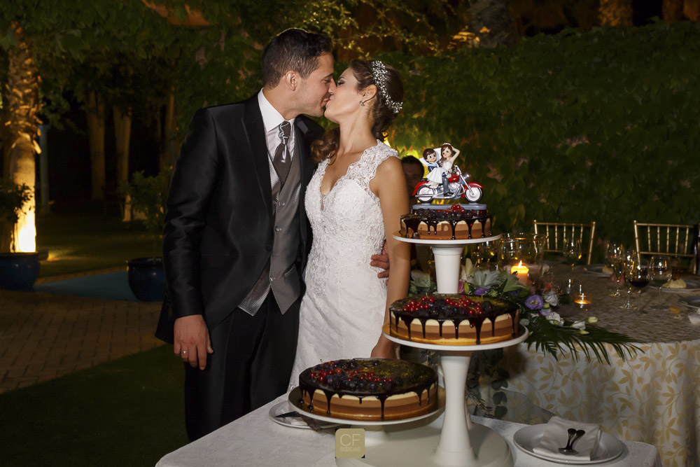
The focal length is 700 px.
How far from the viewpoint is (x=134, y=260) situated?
9.03 m

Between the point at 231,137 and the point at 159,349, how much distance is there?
4.65m

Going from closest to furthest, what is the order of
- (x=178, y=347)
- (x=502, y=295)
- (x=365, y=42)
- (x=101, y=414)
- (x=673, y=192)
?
1. (x=178, y=347)
2. (x=502, y=295)
3. (x=101, y=414)
4. (x=673, y=192)
5. (x=365, y=42)

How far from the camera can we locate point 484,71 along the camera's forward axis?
22.9ft

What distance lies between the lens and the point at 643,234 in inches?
255

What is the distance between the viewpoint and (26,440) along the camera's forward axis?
4.71m

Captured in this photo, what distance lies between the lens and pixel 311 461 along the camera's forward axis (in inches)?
71.4

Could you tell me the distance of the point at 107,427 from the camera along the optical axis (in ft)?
16.2

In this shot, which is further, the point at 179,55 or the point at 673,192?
the point at 179,55

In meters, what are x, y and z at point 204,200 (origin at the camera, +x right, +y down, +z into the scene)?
(-0.55, -0.13, 2.66)

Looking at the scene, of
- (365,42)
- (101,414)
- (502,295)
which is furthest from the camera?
(365,42)

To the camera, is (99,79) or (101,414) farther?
(99,79)

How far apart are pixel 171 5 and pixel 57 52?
47.6 inches

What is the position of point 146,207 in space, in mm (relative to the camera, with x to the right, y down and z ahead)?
(-2891, -368, 9898)

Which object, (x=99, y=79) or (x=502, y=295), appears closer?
(x=502, y=295)

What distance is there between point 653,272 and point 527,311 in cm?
94

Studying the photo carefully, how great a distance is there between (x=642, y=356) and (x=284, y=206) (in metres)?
1.68

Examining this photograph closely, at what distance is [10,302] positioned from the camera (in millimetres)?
9016

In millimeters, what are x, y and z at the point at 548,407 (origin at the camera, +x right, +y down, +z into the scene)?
(932, 819, 3270)

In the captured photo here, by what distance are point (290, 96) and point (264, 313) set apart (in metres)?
0.89

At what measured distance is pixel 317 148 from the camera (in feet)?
9.64

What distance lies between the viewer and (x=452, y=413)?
68.3 inches

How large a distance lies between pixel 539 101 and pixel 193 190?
4869 millimetres
